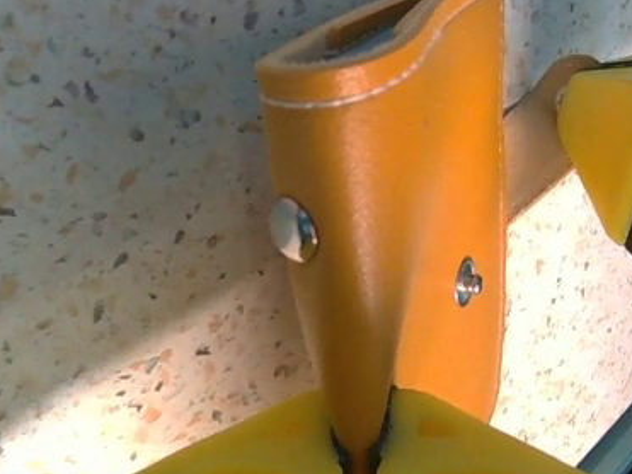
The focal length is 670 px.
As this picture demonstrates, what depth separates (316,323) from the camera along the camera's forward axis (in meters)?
0.07

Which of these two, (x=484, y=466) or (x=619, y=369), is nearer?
(x=484, y=466)

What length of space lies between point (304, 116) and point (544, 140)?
10.5 cm

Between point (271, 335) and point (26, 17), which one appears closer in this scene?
point (26, 17)

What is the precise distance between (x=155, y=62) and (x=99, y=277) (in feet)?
0.11

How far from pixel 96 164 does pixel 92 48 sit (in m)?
0.02

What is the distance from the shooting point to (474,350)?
0.12m

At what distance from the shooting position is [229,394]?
12.5cm

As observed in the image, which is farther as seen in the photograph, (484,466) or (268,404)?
(268,404)

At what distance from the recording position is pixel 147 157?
3.87 inches

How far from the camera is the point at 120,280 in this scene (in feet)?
0.33

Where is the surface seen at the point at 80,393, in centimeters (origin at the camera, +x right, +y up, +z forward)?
(-3.5, -2.3, 10.4)

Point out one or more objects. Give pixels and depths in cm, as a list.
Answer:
- card holder [404, 208]: 7.6 cm

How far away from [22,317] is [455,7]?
0.241ft

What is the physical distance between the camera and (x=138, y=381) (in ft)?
0.36

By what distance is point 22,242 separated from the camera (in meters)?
0.09

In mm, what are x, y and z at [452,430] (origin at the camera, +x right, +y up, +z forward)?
(16, -22, 78)

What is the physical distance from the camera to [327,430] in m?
0.08
